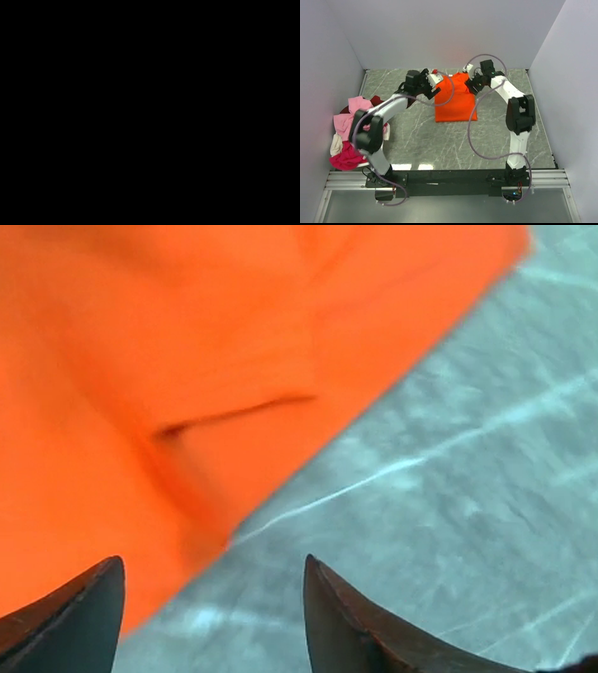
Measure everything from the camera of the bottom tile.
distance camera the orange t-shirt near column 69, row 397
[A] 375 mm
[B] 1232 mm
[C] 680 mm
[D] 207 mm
[D] 207 mm
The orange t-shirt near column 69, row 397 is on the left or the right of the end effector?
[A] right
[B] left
[B] left
